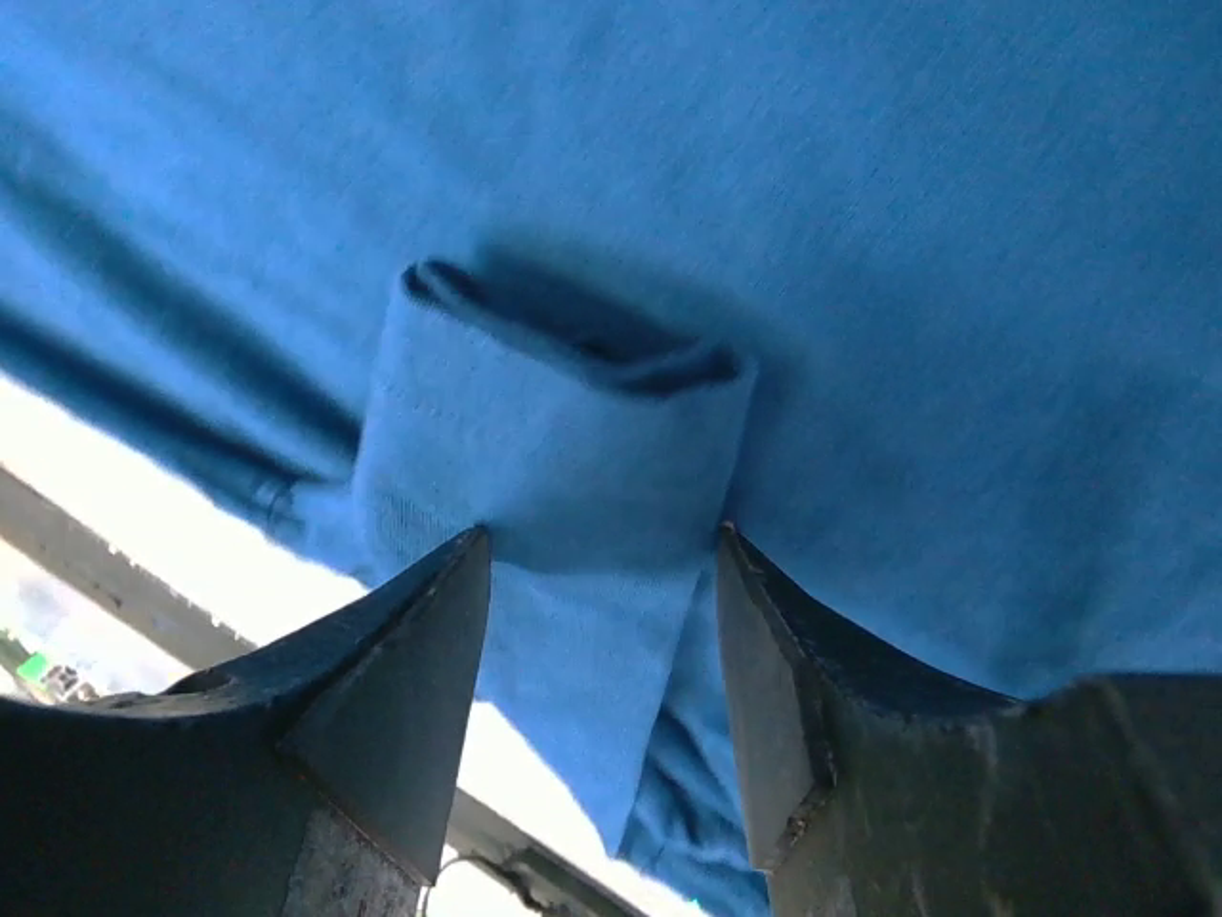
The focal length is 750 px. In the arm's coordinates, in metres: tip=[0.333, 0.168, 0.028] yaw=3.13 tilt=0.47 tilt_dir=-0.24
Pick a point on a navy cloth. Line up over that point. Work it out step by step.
Navy cloth: at (850, 281)
Spot straight below the gripper: (599, 547)
Error right in the image ≈ 0.034 m
Error up in the image ≈ 0.062 m
Image right, in the arm's axes = (cos(yaw), sin(yaw)) = (cos(3.13), sin(3.13)) = (-1.000, 0.012)
Image up, in the arm's axes = (-sin(yaw), cos(yaw)) = (-0.012, -1.000)
Move = error right · image right + error up · image up = 0.034 · (-1.000, 0.012) + 0.062 · (-0.012, -1.000) = (-0.035, -0.062) m
Goal = tip + move = (0.333, 0.168) + (-0.035, -0.062) = (0.298, 0.106) m
Length of the move = √((-0.035)² + (-0.062)²) = 0.071 m
Already lined up (within 0.02 m)? 0.071 ≥ 0.02, so no
